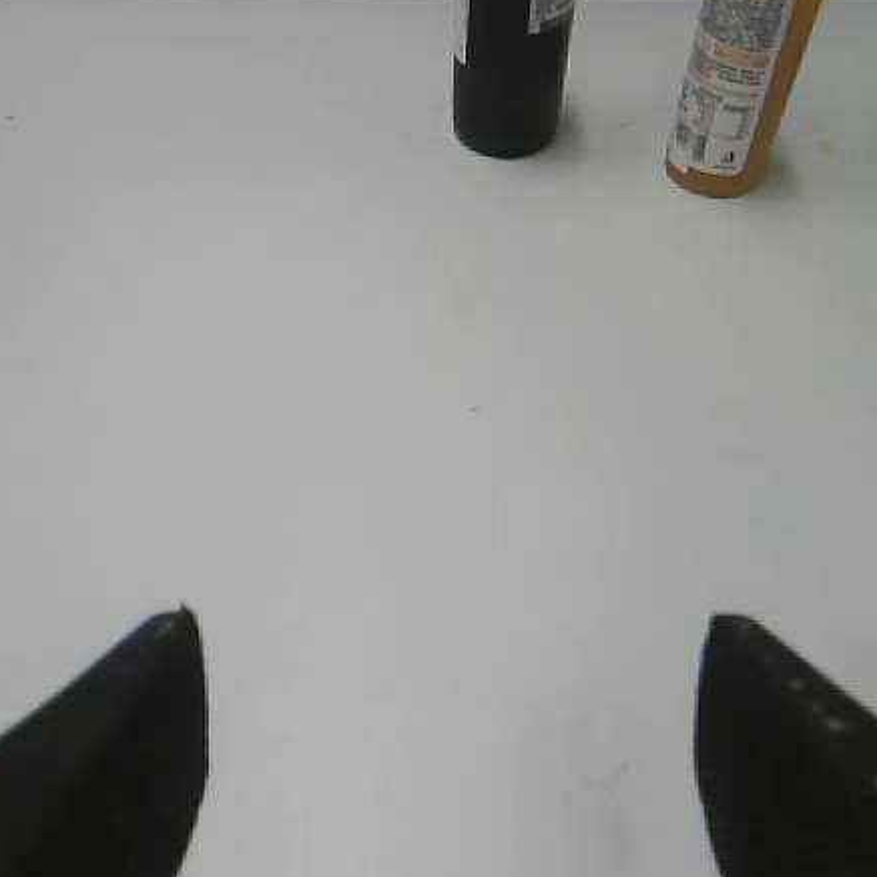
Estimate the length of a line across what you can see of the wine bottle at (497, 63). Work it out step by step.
Physical span ≈ 5.8 cm
Edges: (454, 63), (564, 65)
Span in the image = √((564 - 454)² + (65 - 63)²) = 110 px
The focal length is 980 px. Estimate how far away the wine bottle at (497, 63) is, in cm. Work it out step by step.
Distance = focal length · physical span / span in the image = 980 · 5.8 / 110 = 51.7 cm
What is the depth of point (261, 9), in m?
0.645
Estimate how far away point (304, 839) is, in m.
0.318
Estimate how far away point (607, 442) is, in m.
0.424
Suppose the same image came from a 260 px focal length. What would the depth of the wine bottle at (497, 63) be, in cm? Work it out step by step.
Distance = focal length · physical span / span in the image = 260 · 5.8 / 110 = 13.7 cm
